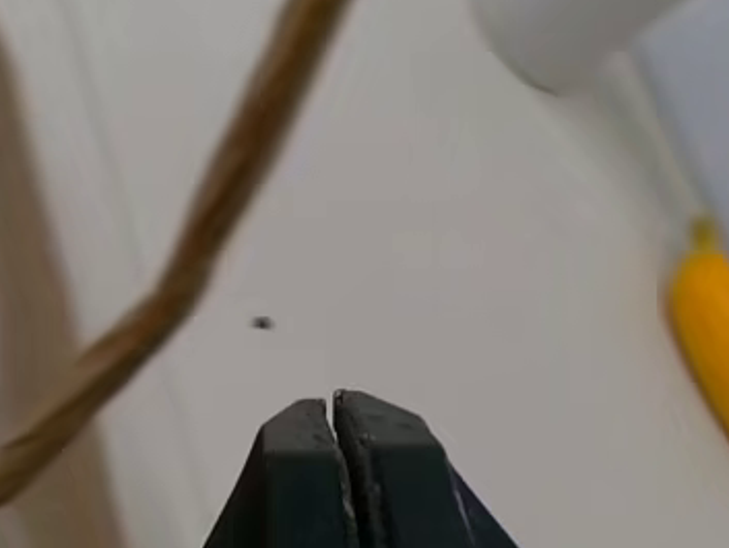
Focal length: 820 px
what depth is the point at (x=279, y=429) at
(in centimetres) Answer in a sentence.
Answer:
The camera sees the point at (x=279, y=429) at a depth of 8 centimetres.
Depth to the point at (x=717, y=367), please. (in centimetres) Answer in a sentence.
Answer:
The range from the camera to the point at (x=717, y=367) is 44 centimetres.
What is the distance between the camera and the point at (x=352, y=433) in centimetres? Tell me briefly.
Answer:
The point at (x=352, y=433) is at a depth of 8 centimetres.
Who's closer to the camera, the point at (x=721, y=503) or the point at (x=261, y=542)? Answer in a sentence.
Answer:
Depth-wise, of the point at (x=721, y=503) and the point at (x=261, y=542), the nearer is the point at (x=261, y=542).
Say which is more distant from the camera: the point at (x=688, y=404) or the point at (x=306, y=420). Answer in a sentence.
Answer:
Of the point at (x=688, y=404) and the point at (x=306, y=420), the more remote from the camera is the point at (x=688, y=404).
If you stretched a string from the point at (x=721, y=503) straight to the point at (x=352, y=433), how long would it be in centimetres? Answer in a sentence.
Answer:
The 3D distance between the point at (x=721, y=503) and the point at (x=352, y=433) comes to 39 centimetres.
Now find how far the point at (x=717, y=367) is from the point at (x=279, y=429). (in centimetres) Answer in a sentence.
Answer:
From the point at (x=279, y=429) to the point at (x=717, y=367) it is 41 centimetres.
